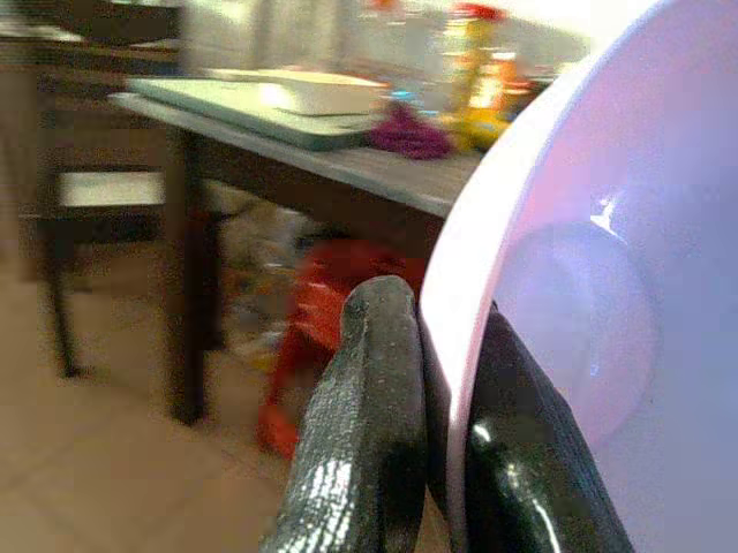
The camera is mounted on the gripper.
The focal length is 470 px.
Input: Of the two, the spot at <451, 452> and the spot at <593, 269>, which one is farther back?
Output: The spot at <593, 269>.
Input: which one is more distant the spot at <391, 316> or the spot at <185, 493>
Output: The spot at <185, 493>.
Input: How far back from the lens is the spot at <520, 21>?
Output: 1029 mm.
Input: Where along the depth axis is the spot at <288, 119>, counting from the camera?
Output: 676 mm.
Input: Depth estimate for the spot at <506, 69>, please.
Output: 901 mm.
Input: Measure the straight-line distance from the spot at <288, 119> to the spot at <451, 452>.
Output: 673 mm.
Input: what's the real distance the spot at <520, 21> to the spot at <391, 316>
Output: 1154 mm.
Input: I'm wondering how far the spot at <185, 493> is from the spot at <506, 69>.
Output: 1041 mm.
